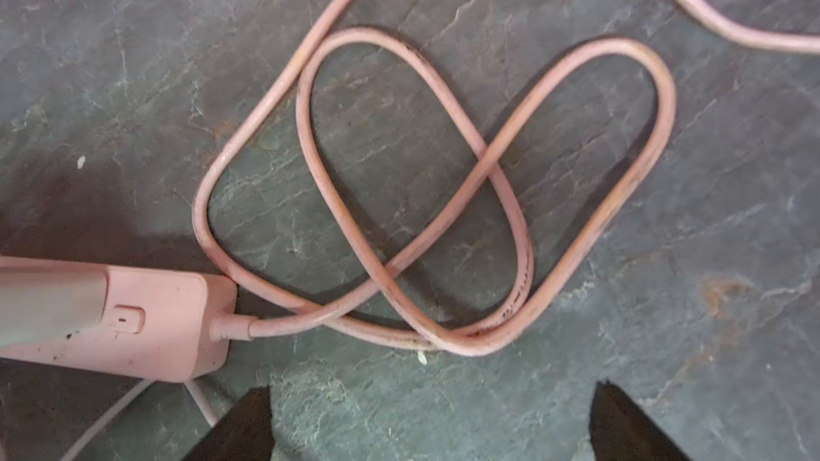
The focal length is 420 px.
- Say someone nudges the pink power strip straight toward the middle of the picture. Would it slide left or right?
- right
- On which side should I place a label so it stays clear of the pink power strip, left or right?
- right
